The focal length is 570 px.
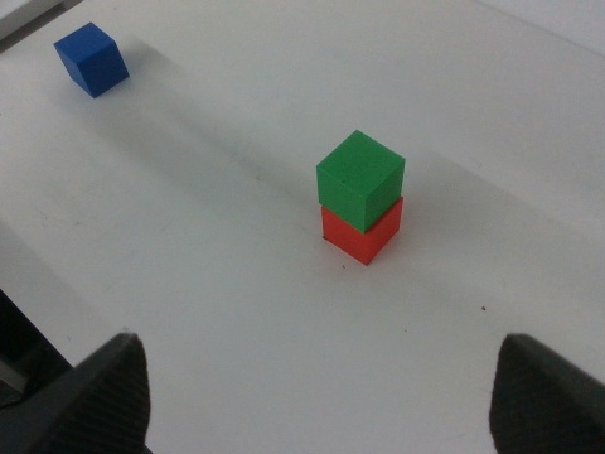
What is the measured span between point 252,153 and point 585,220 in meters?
0.316

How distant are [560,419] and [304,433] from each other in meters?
0.357

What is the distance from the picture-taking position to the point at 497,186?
545mm

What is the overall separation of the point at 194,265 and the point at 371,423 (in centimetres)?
20.3

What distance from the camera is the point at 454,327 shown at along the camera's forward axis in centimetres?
46.8

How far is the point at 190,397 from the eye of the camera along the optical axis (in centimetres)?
44.4

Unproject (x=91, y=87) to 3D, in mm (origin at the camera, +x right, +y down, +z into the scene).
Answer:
(-233, -154, 622)

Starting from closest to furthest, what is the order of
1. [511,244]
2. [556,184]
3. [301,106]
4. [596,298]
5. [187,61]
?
[596,298] < [511,244] < [556,184] < [301,106] < [187,61]

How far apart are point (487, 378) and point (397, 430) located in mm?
81

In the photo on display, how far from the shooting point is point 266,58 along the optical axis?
0.659m

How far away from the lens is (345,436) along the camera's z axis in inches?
16.67

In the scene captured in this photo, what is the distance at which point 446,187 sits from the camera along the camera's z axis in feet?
1.795

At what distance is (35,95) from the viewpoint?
643 mm

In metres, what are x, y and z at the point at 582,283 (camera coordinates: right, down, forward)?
(0.233, 0.047, 0.486)

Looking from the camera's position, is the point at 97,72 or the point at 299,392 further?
the point at 97,72

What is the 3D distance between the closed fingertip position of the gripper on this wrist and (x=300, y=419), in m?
0.333

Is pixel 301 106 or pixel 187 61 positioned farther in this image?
pixel 187 61

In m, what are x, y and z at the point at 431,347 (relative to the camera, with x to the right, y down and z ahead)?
(0.103, 0.096, 0.459)

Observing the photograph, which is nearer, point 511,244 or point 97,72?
point 511,244

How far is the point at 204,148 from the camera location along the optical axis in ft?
1.924

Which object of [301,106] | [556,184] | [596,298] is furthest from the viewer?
[301,106]

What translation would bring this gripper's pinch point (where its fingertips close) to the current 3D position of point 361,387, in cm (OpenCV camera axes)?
(4.3, 9.2, 32.4)

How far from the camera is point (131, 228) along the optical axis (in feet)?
1.756

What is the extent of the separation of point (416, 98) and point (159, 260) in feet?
1.044

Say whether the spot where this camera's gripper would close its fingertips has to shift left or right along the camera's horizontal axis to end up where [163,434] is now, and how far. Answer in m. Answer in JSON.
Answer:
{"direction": "left", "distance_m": 0.109}

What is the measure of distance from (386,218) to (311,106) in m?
0.195

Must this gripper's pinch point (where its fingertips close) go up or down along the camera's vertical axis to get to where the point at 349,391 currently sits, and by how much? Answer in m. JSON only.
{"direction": "down", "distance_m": 0.094}
